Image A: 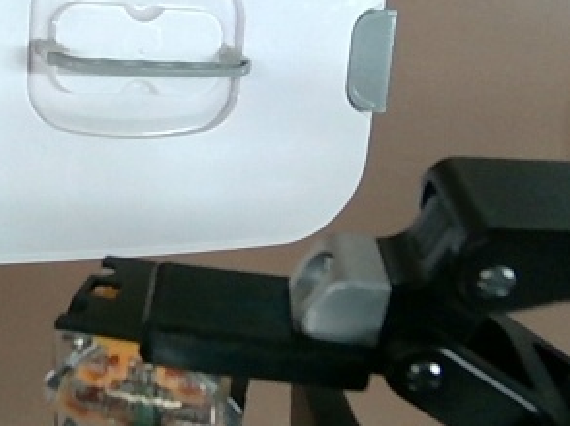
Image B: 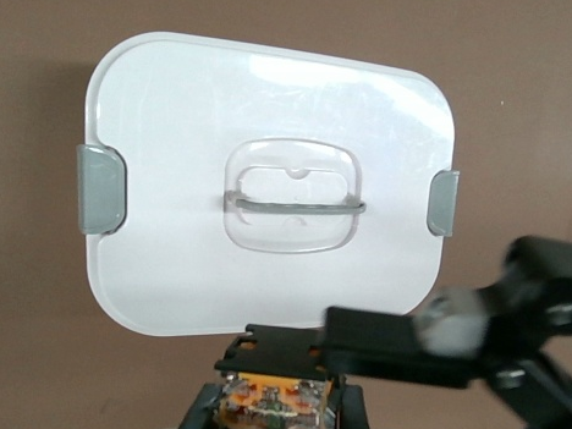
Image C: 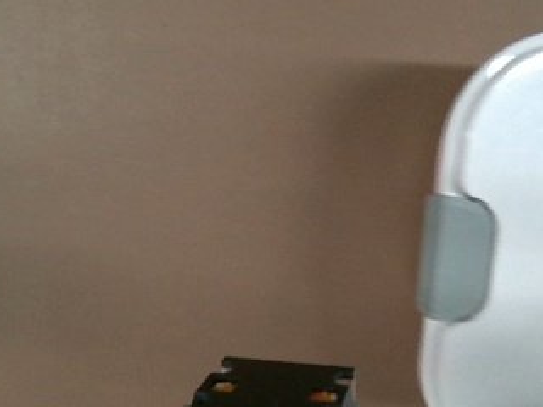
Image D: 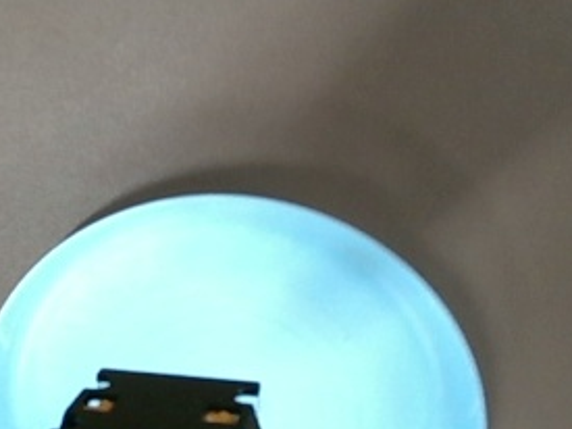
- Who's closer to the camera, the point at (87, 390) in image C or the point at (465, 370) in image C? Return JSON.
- {"result": "point at (465, 370) in image C"}
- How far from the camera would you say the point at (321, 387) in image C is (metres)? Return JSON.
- {"result_m": 0.142}
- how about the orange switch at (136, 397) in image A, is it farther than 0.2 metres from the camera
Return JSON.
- {"result": false}
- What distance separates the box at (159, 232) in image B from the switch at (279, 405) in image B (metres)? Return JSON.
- {"result_m": 0.269}
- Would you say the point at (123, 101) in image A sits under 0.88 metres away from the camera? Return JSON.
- {"result": true}
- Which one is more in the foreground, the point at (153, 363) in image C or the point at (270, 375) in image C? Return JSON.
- {"result": "point at (270, 375) in image C"}
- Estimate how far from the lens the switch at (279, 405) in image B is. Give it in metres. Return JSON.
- {"result_m": 0.123}
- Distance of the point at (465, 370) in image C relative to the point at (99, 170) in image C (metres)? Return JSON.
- {"result_m": 0.300}
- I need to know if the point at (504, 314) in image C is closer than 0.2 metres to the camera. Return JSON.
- {"result": false}
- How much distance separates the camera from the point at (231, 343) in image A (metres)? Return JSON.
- {"result_m": 0.131}
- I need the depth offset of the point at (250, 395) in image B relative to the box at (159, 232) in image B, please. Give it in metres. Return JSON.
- {"result_m": -0.247}
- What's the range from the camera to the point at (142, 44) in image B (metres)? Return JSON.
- {"result_m": 0.353}
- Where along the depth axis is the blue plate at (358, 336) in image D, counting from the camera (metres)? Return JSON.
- {"result_m": 0.292}
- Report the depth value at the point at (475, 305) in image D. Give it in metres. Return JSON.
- {"result_m": 0.295}
